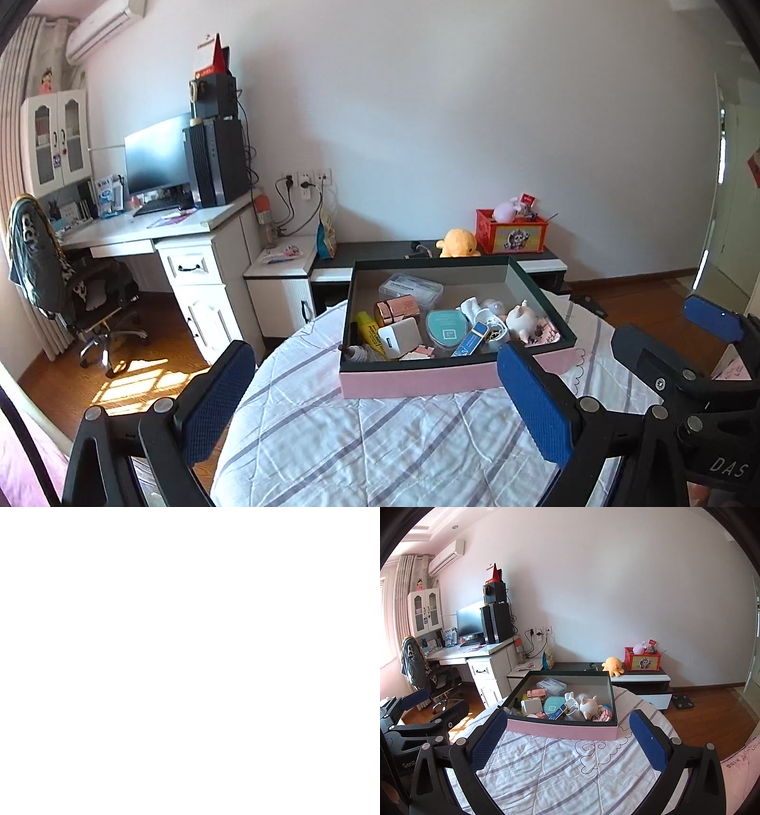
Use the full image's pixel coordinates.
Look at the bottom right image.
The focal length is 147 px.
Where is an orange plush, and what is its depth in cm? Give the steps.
Location: (613, 665)
Edges: (605, 659), (621, 675)
Span in the image = √((621 − 605)² + (675 − 659)²) = 23 px
Real span ≈ 18.7 cm
Distance from the camera = focal length × real span ÷ span in the image = 147 × 18.7 ÷ 23 = 119.5 cm
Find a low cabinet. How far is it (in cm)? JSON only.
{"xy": [641, 676], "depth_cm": 114.2}
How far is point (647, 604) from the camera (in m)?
1.169
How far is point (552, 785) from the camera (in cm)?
20.1
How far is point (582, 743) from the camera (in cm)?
29.0
